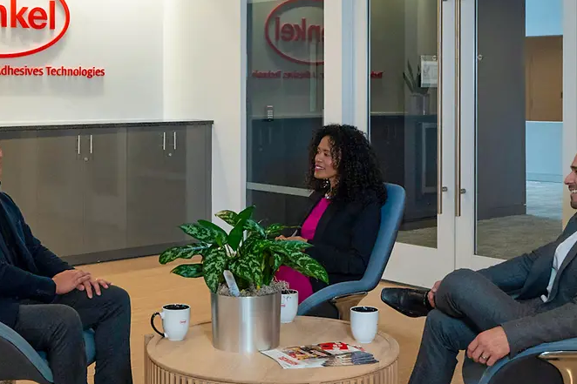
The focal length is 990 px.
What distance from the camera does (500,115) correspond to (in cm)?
666

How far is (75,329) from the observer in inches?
149

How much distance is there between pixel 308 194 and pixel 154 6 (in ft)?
8.37

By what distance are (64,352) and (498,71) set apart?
12.9 ft

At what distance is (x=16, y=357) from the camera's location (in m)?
3.69

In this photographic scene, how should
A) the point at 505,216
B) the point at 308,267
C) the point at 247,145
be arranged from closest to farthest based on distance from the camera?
the point at 308,267 → the point at 505,216 → the point at 247,145

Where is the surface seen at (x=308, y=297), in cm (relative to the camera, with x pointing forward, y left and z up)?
(476, -9, -51)

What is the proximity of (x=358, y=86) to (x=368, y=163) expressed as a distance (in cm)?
264

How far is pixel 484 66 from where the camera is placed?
671cm

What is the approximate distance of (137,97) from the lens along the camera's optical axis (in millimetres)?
9222

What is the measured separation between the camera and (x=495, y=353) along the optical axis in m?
3.48

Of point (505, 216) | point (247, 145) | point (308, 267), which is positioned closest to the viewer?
point (308, 267)

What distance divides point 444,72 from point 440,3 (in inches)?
18.7

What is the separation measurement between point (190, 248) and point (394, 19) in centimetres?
409

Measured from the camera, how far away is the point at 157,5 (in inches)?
365

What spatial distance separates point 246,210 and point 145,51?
5.76 metres

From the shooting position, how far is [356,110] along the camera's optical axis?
7628 mm

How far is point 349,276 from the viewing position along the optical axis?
4.77 metres

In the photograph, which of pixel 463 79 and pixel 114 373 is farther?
pixel 463 79

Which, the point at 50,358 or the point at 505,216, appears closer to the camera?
the point at 50,358

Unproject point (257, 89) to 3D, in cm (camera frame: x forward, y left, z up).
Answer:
(854, 27, 89)

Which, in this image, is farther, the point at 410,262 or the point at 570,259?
the point at 410,262

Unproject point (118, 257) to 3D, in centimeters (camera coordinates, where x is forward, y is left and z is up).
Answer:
(855, 147, -57)
